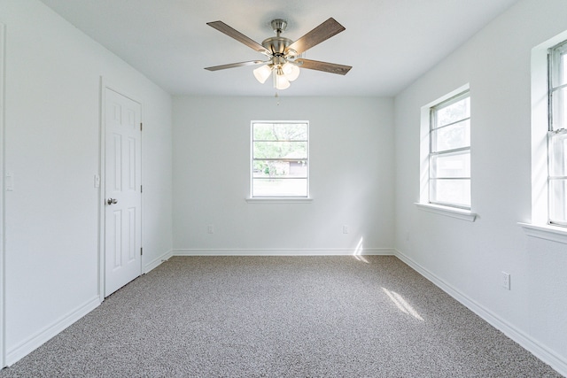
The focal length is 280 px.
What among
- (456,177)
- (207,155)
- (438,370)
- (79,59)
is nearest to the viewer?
(438,370)

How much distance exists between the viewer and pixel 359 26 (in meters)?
2.34

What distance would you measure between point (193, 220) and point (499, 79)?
13.1 feet

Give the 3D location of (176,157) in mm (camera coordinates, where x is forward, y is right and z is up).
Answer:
(4332, -1645, 491)

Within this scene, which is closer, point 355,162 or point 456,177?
point 456,177

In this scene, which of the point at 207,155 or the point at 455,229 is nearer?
the point at 455,229

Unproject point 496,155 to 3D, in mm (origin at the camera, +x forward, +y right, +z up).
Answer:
(2244, 1701, 269)

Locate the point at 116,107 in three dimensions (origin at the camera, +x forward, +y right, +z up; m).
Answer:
(2.94, -1.74, 0.85)

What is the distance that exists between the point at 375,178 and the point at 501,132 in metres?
2.21

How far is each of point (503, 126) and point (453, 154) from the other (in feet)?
2.83

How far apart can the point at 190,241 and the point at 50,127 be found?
2608 mm

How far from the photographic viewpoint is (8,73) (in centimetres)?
179

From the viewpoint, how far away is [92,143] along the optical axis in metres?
2.58

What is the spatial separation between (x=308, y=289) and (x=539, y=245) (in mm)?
1967

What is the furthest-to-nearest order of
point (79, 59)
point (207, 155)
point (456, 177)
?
point (207, 155) > point (456, 177) > point (79, 59)

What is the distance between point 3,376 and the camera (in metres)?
1.67

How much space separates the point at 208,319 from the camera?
7.77ft

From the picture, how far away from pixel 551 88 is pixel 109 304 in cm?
394

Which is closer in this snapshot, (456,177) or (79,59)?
(79,59)

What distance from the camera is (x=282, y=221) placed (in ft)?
14.4

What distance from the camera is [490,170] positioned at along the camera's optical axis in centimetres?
231

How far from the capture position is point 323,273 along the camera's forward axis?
11.5ft

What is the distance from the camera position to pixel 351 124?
14.3ft
